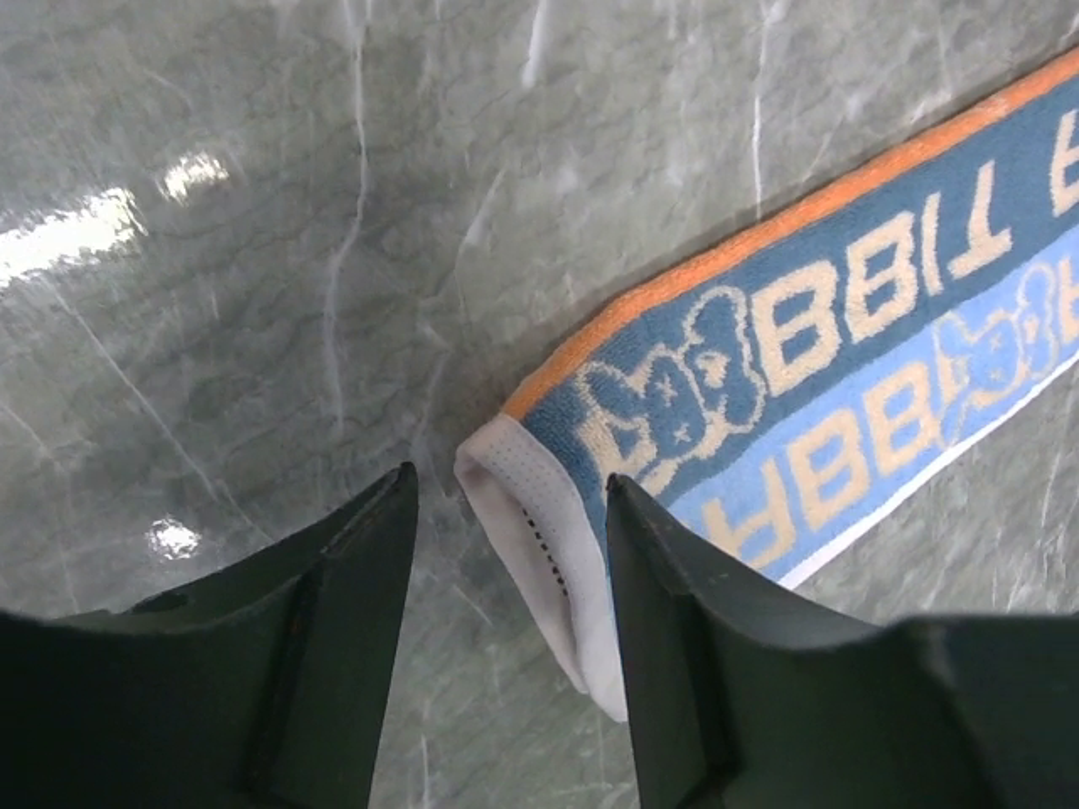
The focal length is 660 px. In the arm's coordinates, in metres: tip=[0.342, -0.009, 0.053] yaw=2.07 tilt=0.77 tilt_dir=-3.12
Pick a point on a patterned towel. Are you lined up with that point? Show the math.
Patterned towel: at (784, 383)
Where the gripper would land if lowered straight down: (478, 460)
Error right in the picture ≈ 0.115 m
Error up in the picture ≈ 0.010 m
Picture right, in the arm's axes = (cos(yaw), sin(yaw)) = (cos(2.07), sin(2.07)) = (-0.479, 0.878)
Picture up, in the arm's axes = (-sin(yaw), cos(yaw)) = (-0.878, -0.479)
Move = error right × picture right + error up × picture up = 0.115 × (-0.479, 0.878) + 0.010 × (-0.878, -0.479) = (-0.064, 0.096) m
New position = tip + move = (0.342, -0.009) + (-0.064, 0.096) = (0.278, 0.087) m
Length of the move = √((-0.064)² + 0.096²) = 0.115 m
Lined up (within 0.02 m)? 0.115 ≥ 0.02, so no
